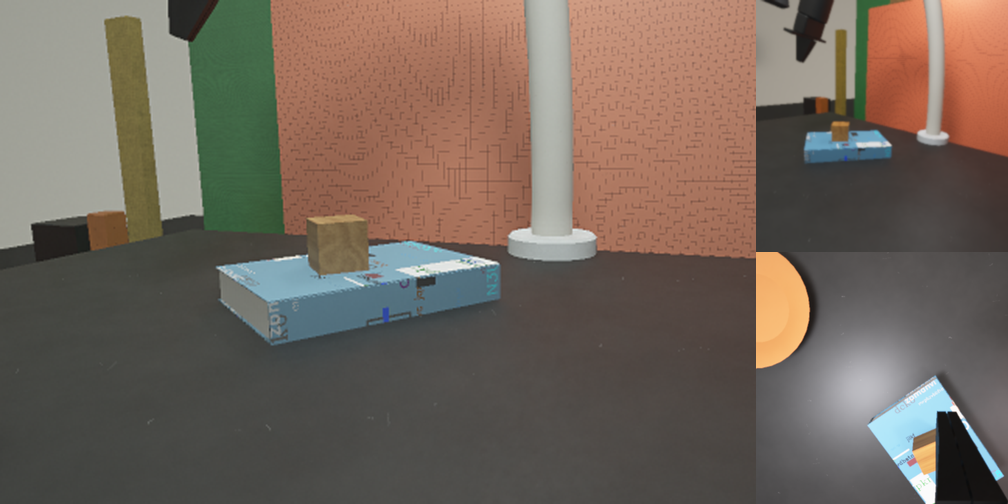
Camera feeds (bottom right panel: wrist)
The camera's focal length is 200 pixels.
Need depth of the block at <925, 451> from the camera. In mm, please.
Estimated at 269 millimeters.

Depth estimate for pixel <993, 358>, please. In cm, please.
It's about 28.8 centimeters away.

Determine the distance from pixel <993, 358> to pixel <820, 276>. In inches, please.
They're about 11.7 inches apart.

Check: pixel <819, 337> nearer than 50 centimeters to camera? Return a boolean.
true

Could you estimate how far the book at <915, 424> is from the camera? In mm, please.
304 millimeters, roughly.

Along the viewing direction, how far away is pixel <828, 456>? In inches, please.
Roughly 14.8 inches.

